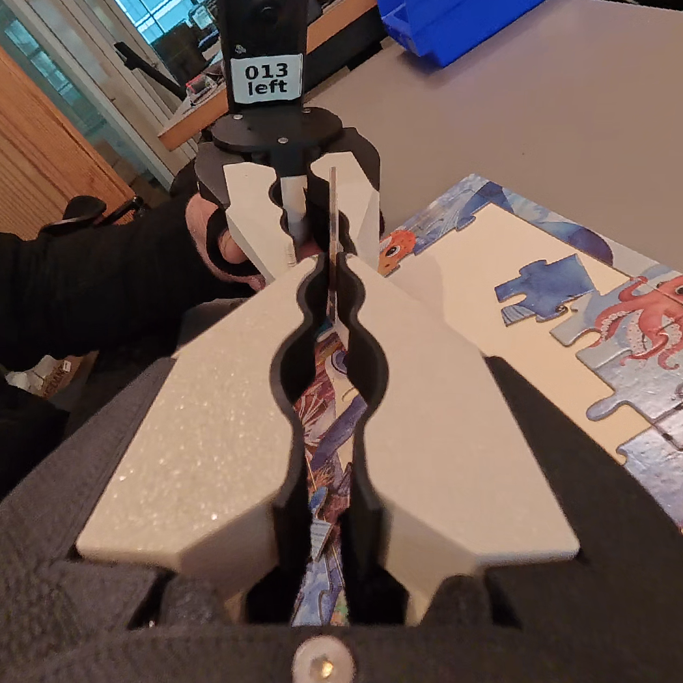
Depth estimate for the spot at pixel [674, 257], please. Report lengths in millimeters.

Roughly 248 millimeters

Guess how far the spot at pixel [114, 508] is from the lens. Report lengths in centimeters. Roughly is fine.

Roughly 7 centimeters

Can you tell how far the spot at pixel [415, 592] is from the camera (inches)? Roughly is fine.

Roughly 3 inches

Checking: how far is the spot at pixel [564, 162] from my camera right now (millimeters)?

Roughly 348 millimeters

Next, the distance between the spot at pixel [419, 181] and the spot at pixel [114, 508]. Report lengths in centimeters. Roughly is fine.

Roughly 42 centimeters

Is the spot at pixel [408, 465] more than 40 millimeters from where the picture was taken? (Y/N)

Y

